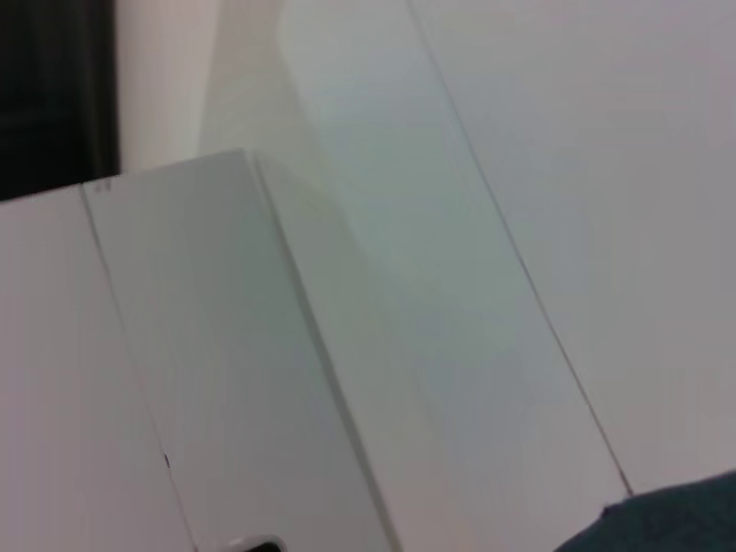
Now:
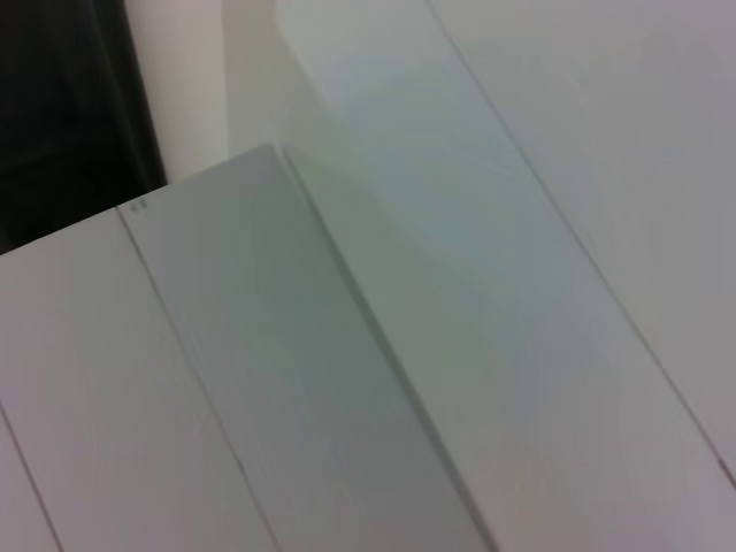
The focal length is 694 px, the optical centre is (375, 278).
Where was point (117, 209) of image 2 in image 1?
[81, 187]
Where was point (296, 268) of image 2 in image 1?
[249, 271]
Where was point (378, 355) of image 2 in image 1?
[316, 366]
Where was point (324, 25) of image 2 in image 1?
[321, 49]
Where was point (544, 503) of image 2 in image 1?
[455, 518]
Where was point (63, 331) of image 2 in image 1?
[7, 298]
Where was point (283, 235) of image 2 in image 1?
[242, 238]
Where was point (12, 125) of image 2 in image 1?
out of view
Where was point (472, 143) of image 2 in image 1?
[443, 175]
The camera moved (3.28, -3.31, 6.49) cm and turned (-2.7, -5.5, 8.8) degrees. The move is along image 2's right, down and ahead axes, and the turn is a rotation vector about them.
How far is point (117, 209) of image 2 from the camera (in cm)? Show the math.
In image 1: (81, 187)
Lens distortion: small
With the camera's turn undone = (81, 187) rotated by (2.7, 5.5, -8.8) degrees = (143, 197)
Disparity in x = 143 - 117 = 26 px
Pixels from centre = 143 - 375 = -232 px
Depth = (focal length * move right - pixels from centre * move ahead) / disparity = (694 * 3.28 - (-232) * 6.49) / 26 = (2276.32 - (-1505.68)) / 26 = 3782 / 26 = 145.5 cm
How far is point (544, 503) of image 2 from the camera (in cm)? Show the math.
In image 1: (455, 518)
Lens distortion: small
With the camera's turn undone = (455, 518) rotated by (2.7, 5.5, -8.8) degrees = (555, 466)
Disparity in y = 466 - 503 = -37 px
Pixels from centre = 466 - 278 = 188 px
Depth = (focal length * move down - pixels from centre * move ahead) / disparity = (694 * (-3.31) - 188 * 6.49) / (-37) = (-2297.14 - 1220.12) / (-37) = -3517.26 / (-37) = 95.1 cm
